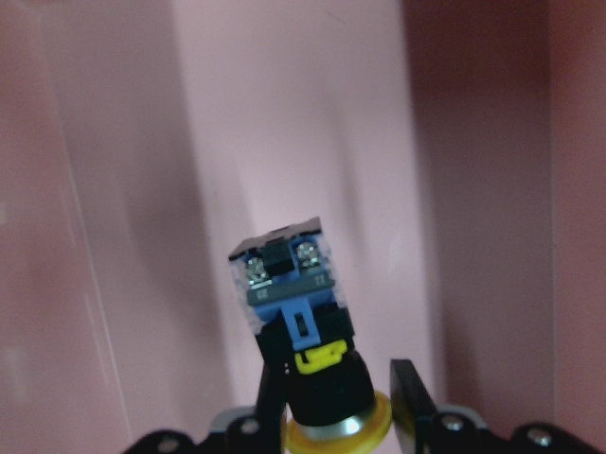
What's the camera's distance to the surface at 338,225?
Answer:
approximately 202 mm
Depth to the surface at 84,390, please.
Answer:
approximately 193 mm
Does the gap between the lens and the surface at 358,132 exceed 120 mm?
Answer:
yes
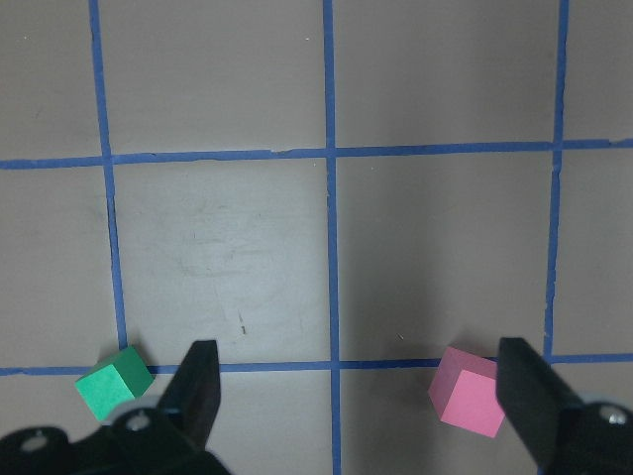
What's the camera's distance to the surface at 195,425?
Answer:
approximately 120 mm
Depth to the surface at 477,324, please.
Answer:
approximately 515 mm
Does the gap between the lens and the surface at 94,223 exceed 1000 mm?
Answer:
no
